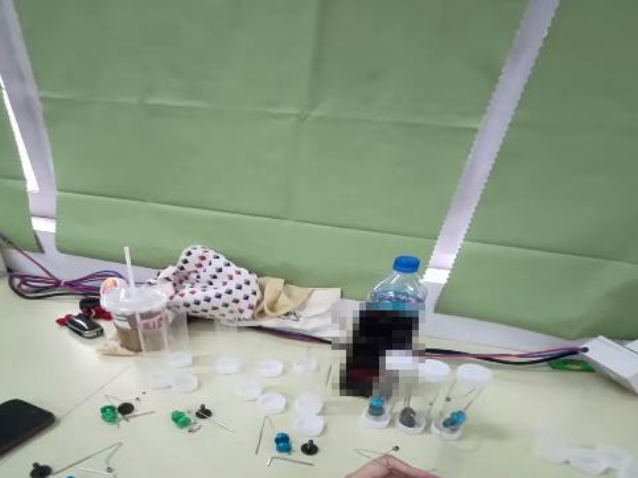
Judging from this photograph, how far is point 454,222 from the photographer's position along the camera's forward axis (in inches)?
26.35

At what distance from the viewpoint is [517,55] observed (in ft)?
1.975

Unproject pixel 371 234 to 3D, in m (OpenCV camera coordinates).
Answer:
(0.080, -0.001, 0.692)

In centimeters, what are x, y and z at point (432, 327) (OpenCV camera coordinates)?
(19.0, 19.6, 69.3)

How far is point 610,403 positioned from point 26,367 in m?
0.828

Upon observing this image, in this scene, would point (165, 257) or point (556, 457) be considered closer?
point (556, 457)

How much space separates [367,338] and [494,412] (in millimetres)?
217

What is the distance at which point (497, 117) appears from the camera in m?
0.628

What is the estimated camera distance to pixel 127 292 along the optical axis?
601mm

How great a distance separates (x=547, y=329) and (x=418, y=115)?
0.446m

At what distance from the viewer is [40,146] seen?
833 mm

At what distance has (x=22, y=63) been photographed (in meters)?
0.772

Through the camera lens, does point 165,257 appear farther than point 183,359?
Yes

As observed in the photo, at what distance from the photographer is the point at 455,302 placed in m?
0.685

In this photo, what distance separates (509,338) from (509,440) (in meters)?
0.244

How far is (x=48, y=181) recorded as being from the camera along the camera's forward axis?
0.863m

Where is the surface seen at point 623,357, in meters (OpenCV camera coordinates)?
(0.423, 0.218, 0.580)

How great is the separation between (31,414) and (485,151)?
2.385 ft

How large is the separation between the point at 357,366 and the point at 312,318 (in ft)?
0.724

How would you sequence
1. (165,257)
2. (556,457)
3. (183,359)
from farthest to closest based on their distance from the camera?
(165,257) > (183,359) > (556,457)

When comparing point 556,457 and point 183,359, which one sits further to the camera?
point 183,359

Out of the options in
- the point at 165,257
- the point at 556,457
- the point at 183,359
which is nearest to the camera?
the point at 556,457

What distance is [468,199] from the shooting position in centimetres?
66.0
